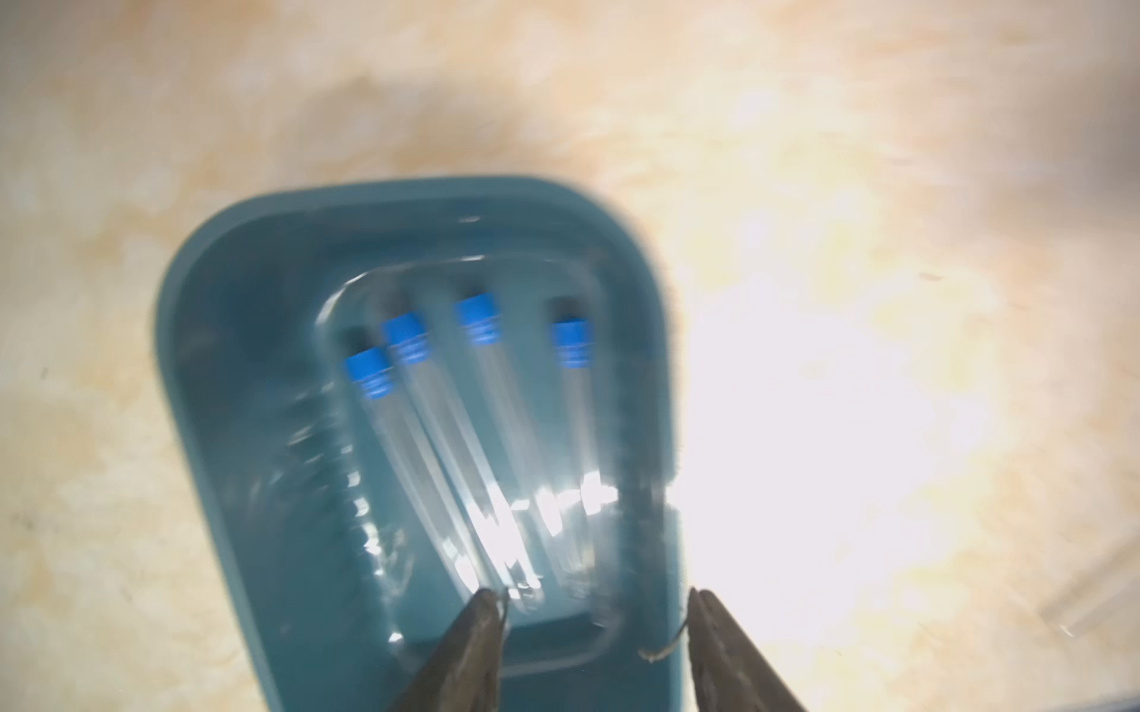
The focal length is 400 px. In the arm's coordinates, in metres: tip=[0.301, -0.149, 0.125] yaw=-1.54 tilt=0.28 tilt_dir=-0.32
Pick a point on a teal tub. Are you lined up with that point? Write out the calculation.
Teal tub: at (216, 369)
Spot straight below the gripper: (562, 439)
Error right in the image ≈ -0.118 m
Error up in the image ≈ 0.045 m
Image right, in the arm's axes = (cos(yaw), sin(yaw)) = (cos(-1.54), sin(-1.54)) = (0.031, -1.000)
Image up, in the arm's axes = (-sin(yaw), cos(yaw)) = (1.000, 0.031)
Move = error right × image right + error up × image up = -0.118 × (0.031, -1.000) + 0.045 × (1.000, 0.031) = (0.041, 0.119) m
Target = tip + move = (0.301, -0.149) + (0.041, 0.119) = (0.342, -0.030) m
Distance to move = √(0.041² + 0.119²) = 0.126 m
Lined up (within 0.02 m)? 0.126 ≥ 0.02, so no
